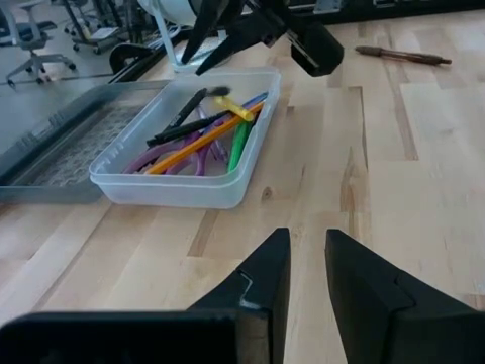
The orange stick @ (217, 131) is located 23.0 centimetres from the end effector's fingertips.
